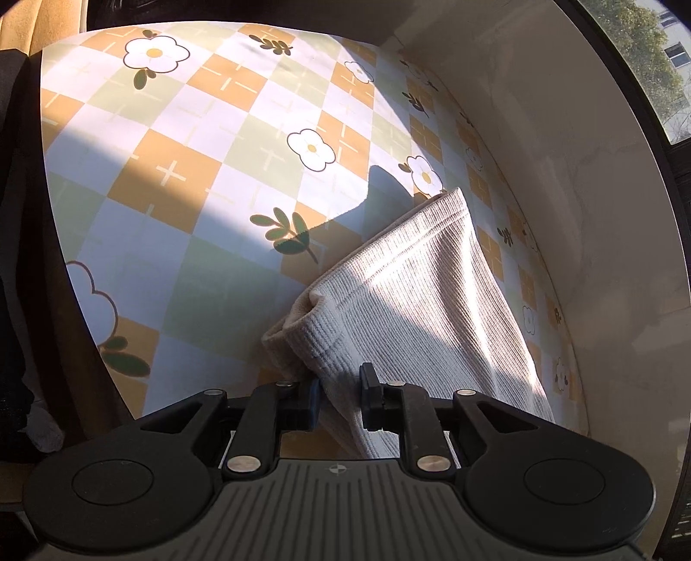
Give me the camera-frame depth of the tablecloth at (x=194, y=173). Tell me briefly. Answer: Roughly 0.184 m.
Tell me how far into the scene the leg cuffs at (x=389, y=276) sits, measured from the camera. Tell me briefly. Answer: About 0.219 m.
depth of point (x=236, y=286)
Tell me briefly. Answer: About 0.181 m.
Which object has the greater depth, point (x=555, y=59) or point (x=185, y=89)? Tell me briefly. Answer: It's point (x=555, y=59).
